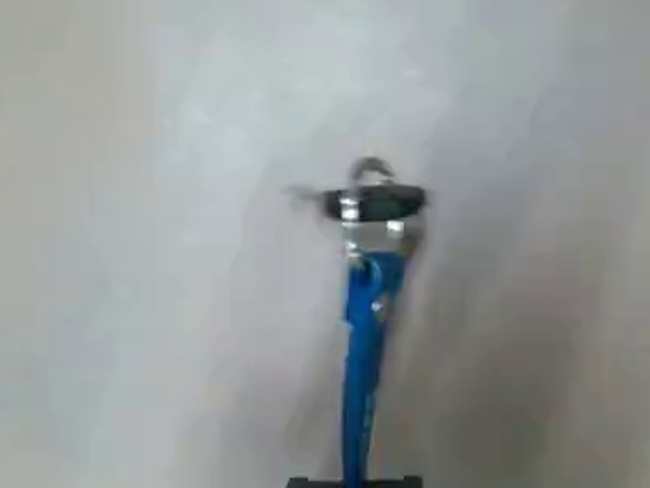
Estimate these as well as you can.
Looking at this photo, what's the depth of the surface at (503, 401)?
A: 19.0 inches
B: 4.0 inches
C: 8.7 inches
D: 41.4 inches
C

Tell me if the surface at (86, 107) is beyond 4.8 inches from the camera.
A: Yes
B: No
A

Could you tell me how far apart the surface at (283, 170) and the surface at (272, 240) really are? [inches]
0.9 inches

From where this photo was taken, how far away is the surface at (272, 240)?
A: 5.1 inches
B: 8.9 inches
B

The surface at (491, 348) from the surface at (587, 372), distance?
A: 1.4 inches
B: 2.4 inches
A

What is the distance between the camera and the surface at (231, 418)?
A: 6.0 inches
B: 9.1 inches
B

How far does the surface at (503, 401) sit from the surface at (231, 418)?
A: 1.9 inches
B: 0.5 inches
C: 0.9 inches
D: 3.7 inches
D

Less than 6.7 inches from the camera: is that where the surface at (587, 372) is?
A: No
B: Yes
A

